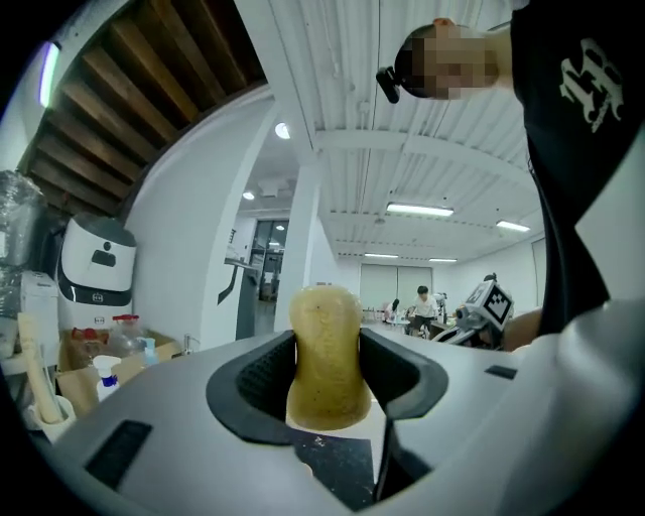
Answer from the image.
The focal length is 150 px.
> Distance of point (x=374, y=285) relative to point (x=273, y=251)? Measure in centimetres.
Measured in 3D, the distance from point (x=273, y=251) to point (x=374, y=285) is 464.0 cm.
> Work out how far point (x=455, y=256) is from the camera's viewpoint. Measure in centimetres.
The depth of point (x=455, y=256) is 404.1 cm.
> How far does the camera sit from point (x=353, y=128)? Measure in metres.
The distance from the camera to point (x=353, y=128) is 1.391 m.
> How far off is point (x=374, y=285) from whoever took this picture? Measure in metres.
Point (x=374, y=285) is at a depth of 4.980 m.
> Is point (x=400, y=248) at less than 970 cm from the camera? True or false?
true
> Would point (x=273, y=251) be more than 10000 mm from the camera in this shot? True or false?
false
